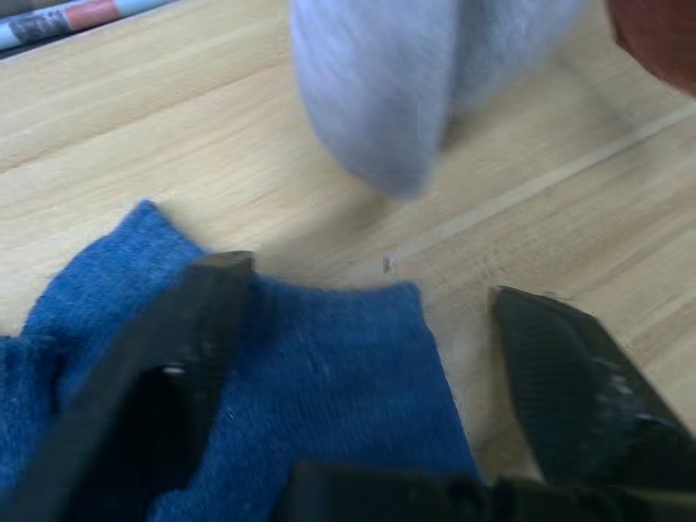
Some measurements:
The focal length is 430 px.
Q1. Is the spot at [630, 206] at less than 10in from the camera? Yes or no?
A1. Yes.

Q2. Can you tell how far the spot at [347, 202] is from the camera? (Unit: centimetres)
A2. The depth is 12.0cm.

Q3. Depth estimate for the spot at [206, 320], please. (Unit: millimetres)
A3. Around 70mm.

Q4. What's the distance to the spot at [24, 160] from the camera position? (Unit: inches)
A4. Approximately 4.7in.

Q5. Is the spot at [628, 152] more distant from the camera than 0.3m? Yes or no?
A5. No.

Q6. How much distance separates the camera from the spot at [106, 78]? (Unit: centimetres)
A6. 13.0cm from the camera.

